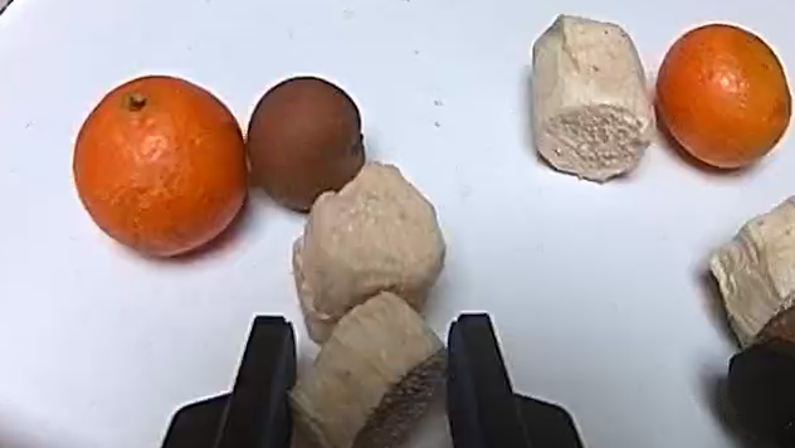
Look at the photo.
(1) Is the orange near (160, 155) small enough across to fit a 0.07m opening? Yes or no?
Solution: Yes
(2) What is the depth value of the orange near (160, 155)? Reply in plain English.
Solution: Relative to the camera, the orange near (160, 155) sits at a depth of 13.1cm.
